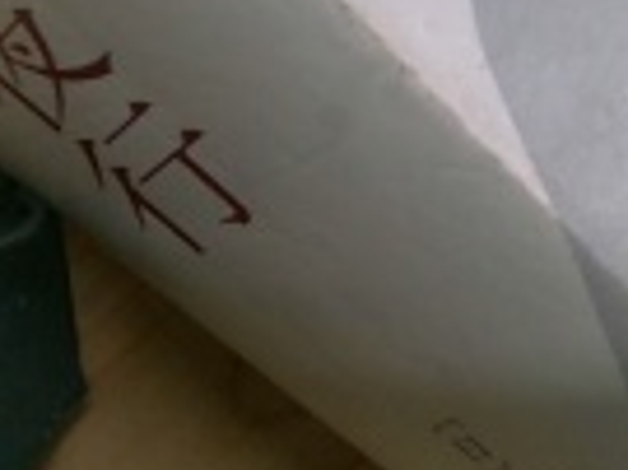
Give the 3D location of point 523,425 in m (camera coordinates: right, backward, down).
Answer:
(0.016, -0.076, 0.014)

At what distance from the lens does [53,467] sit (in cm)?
10.0

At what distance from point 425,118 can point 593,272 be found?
16 mm

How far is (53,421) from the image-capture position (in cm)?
8.6

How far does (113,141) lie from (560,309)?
1.26 inches

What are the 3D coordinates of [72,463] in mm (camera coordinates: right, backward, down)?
(-22, -101, 21)

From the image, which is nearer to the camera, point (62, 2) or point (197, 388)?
point (62, 2)

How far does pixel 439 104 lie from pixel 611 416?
28 mm

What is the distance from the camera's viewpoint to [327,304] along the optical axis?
7.3 cm

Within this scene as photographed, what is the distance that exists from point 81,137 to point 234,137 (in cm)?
1.2

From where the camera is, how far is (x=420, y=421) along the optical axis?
0.261 ft

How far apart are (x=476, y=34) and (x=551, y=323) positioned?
0.02 meters

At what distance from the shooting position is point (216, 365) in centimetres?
11.4

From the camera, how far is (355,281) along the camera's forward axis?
70mm

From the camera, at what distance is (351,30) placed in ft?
0.20

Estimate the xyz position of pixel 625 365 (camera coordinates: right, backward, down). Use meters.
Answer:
(0.022, -0.070, 0.009)

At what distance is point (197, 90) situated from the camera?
0.209 ft

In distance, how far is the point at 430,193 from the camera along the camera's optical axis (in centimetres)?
6.5
